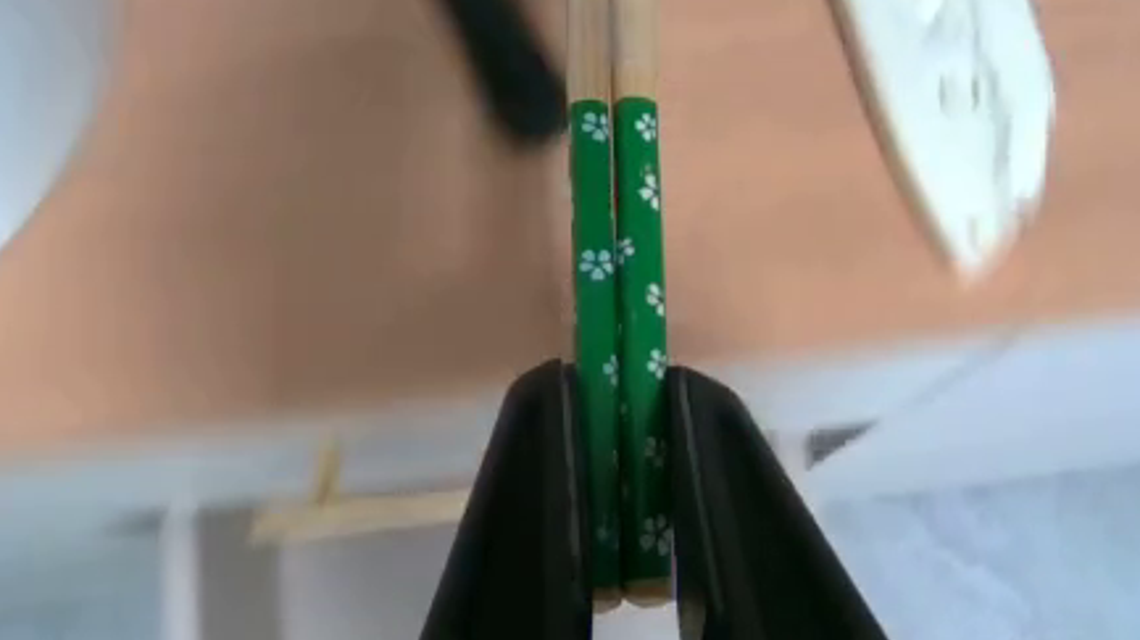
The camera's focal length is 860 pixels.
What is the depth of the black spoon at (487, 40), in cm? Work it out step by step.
True size ≈ 1.7 cm
Endpoints: (464, 51), (529, 22)
Size in pixels = √((529 − 464)² + (51 − 22)²) = 71 px
Depth = focal length × true size / size in pixels = 860 × 1.7 / 71 = 20.6 cm
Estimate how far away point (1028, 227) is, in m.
0.198
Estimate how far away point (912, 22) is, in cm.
20.7
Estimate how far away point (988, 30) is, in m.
0.208
